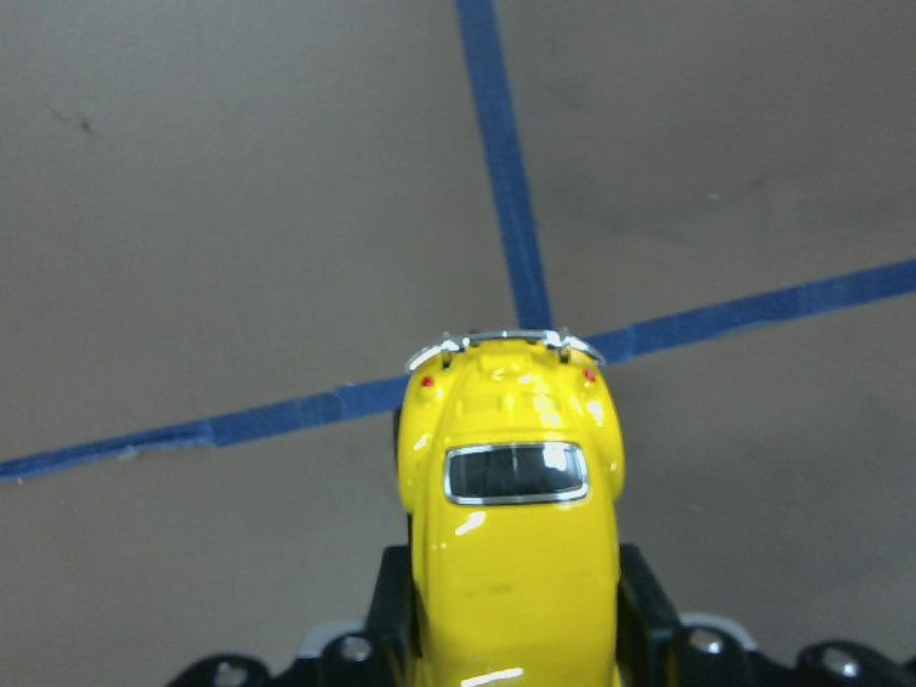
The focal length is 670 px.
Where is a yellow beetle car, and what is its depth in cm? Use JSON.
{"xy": [510, 444], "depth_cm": 12.7}
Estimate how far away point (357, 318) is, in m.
0.20
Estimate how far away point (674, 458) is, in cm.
20.6
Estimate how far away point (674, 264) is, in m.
0.19
